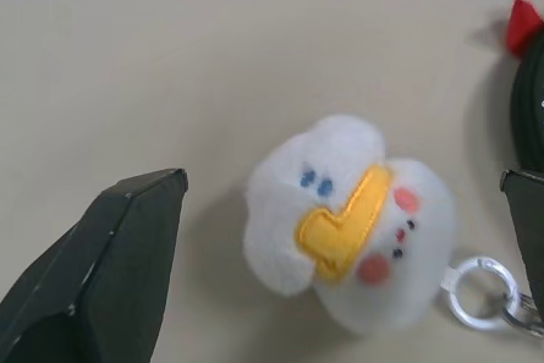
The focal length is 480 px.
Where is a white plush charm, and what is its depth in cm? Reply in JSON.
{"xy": [353, 224], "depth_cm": 13.2}
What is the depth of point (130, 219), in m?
0.074
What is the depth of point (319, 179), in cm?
13.6
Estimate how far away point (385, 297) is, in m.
0.135
